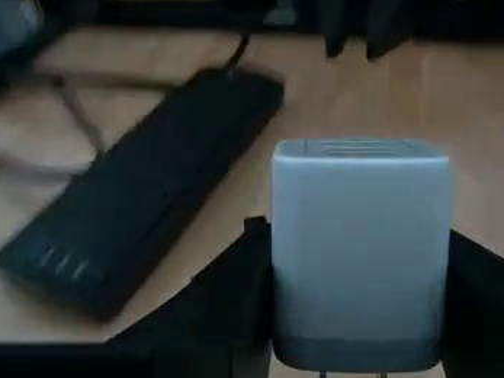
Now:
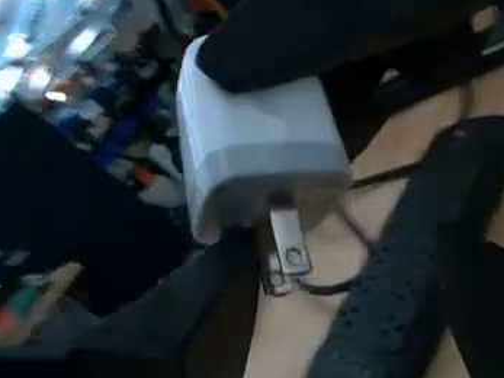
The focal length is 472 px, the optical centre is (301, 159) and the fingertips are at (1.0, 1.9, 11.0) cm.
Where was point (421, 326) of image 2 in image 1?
[157, 232]
